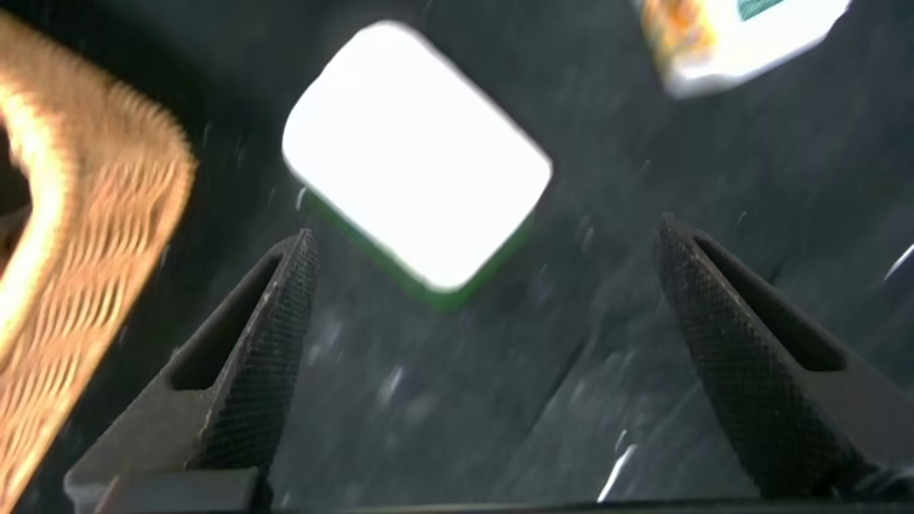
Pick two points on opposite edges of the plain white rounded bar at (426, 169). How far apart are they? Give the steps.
Real size ≈ 9.6 cm
Edges: (322, 69), (510, 249)
Apparent size = √((510 - 322)² + (249 - 69)²) = 260 px
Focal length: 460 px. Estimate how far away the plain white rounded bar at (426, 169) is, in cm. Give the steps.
Depth = focal length · real size / apparent size = 460 · 9.6 / 260 = 17.0 cm
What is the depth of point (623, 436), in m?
0.21
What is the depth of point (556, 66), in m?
0.18
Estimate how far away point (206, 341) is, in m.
0.09
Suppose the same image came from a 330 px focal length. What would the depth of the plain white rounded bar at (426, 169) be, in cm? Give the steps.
Depth = focal length · real size / apparent size = 330 · 9.6 / 260 = 12.2 cm
